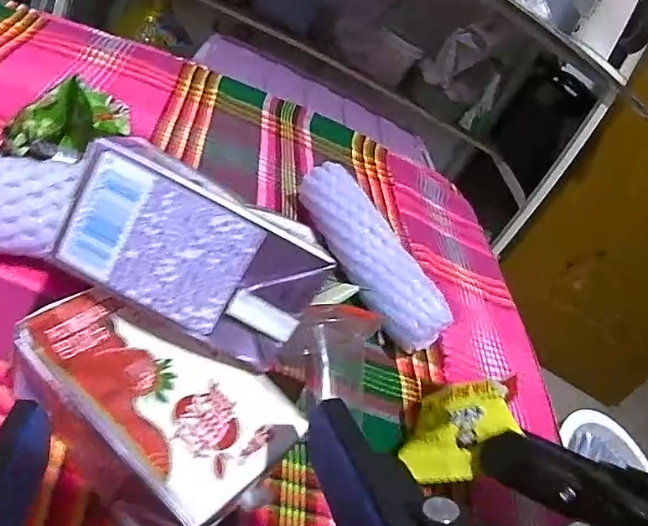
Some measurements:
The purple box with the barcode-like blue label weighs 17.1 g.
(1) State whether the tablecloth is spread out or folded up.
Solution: Spread out
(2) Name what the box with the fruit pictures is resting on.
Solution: The box with the fruit pictures is resting on a plaid cloth.
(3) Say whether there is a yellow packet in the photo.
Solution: Yes, there is a yellow packet.
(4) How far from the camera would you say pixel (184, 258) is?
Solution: ~12.8 cm
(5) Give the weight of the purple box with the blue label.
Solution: 17.1 g
